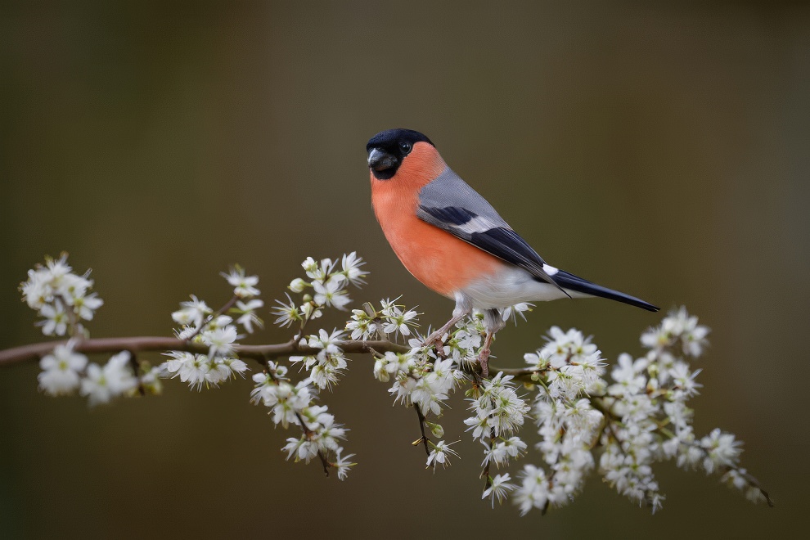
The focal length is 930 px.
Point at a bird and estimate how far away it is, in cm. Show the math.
Location: (461, 239)
Edge pixels: (366, 150), (658, 310)
Size in pixels = √((658 - 366)² + (310 - 150)²) = 333 px
True size ≈ 14.2 cm
Distance from the camera = focal length × true size / size in pixels = 930 × 14.2 / 333 = 39.7 cm
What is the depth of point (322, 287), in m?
0.322
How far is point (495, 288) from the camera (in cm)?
38.4
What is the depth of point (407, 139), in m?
0.415
